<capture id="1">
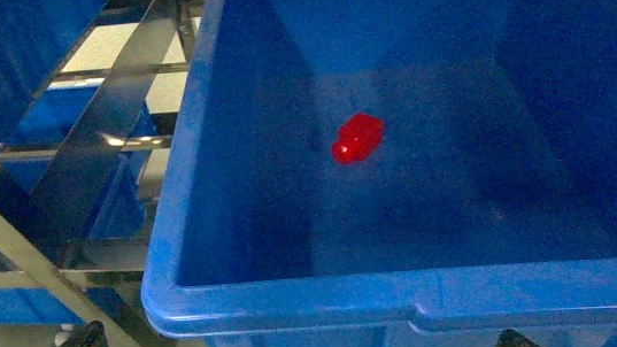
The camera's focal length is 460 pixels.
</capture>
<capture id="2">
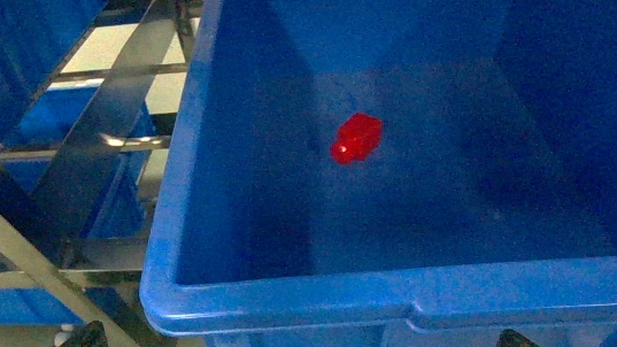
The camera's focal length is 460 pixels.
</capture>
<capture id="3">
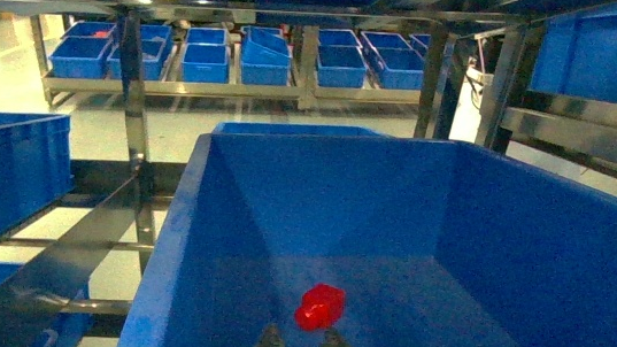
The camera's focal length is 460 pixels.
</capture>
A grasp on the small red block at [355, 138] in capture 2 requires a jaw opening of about 4.4 cm.
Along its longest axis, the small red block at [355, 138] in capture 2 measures 6.7 cm.
